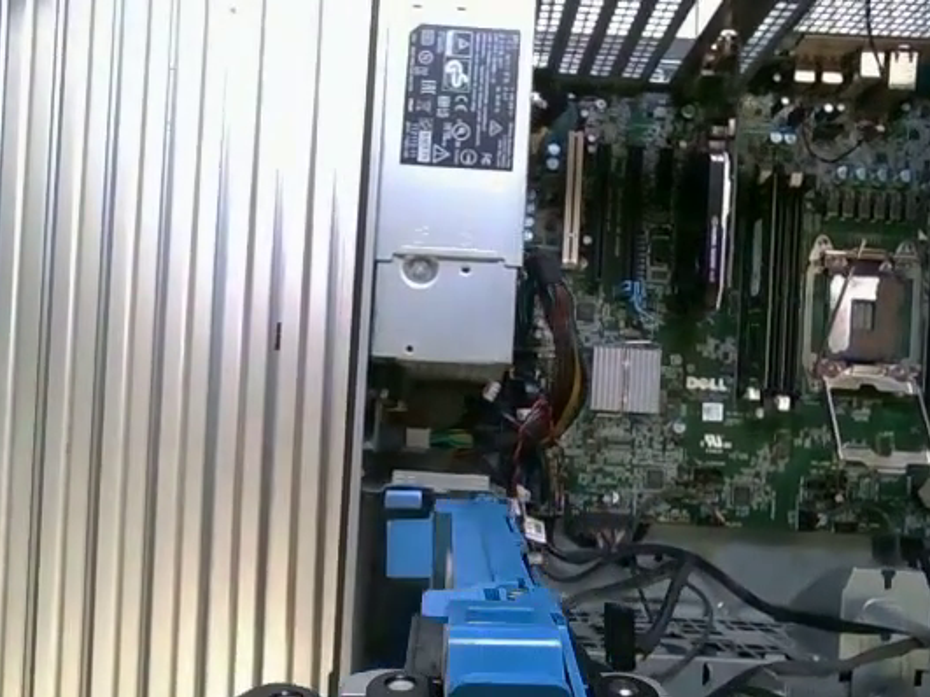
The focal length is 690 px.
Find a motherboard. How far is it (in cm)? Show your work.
Pixel: (789, 340)
Opposite edges: (761, 97), (761, 528)
Size in the image = 528 - 97 = 431 px
Physical size: about 28.5 cm
Depth = focal length * physical size / size in the image = 690 * 28.5 / 431 = 45.6 cm
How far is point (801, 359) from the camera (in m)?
0.447
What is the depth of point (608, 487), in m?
0.450
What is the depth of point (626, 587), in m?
0.438
